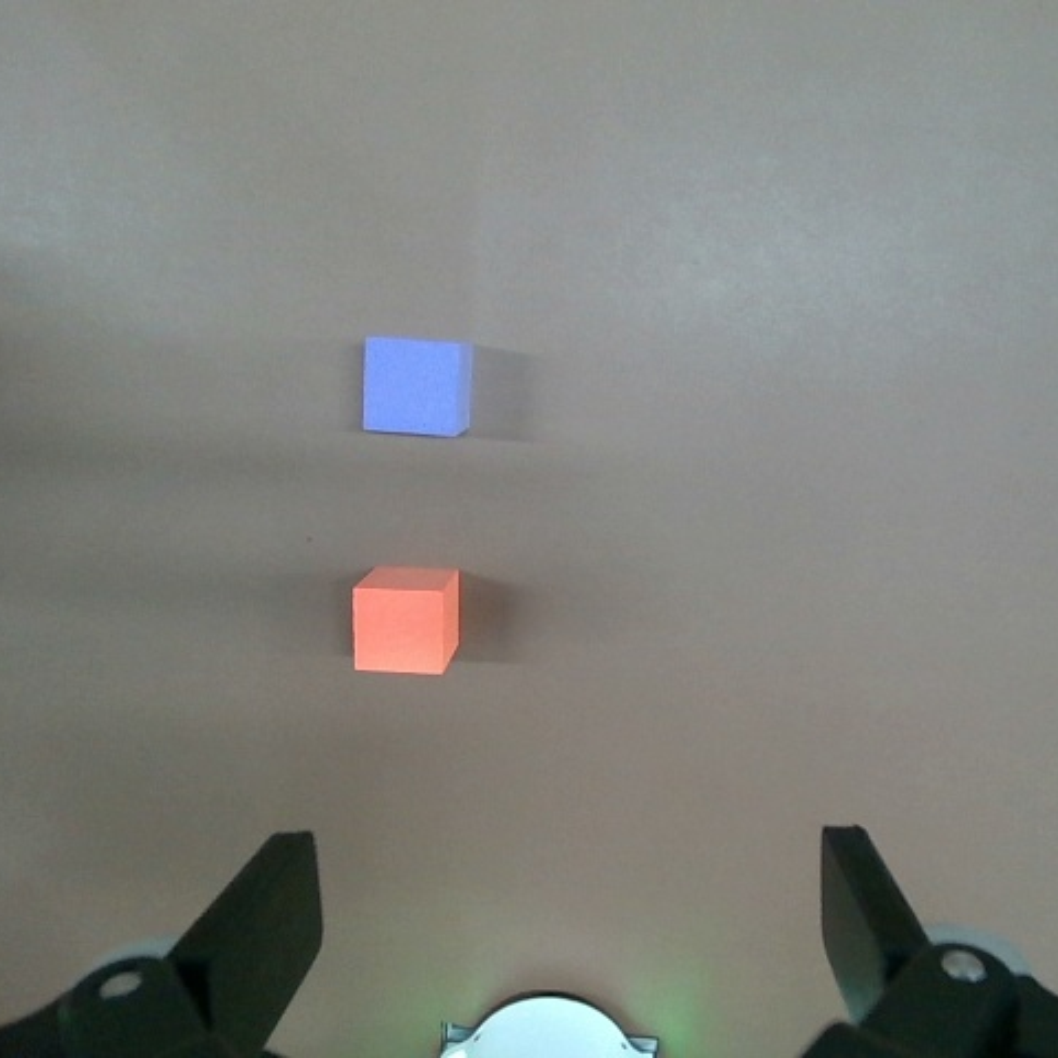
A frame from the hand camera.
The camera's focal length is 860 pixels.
- grip width for the small sky-blue matte foam cube (centimeters): 6.5
- the small sky-blue matte foam cube distance from viewpoint (centimeters): 54.3
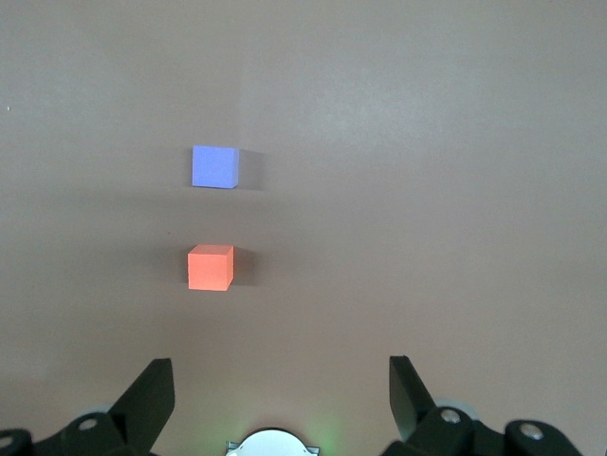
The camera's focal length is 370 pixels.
- the small sky-blue matte foam cube distance from viewpoint (centimeters): 54.5
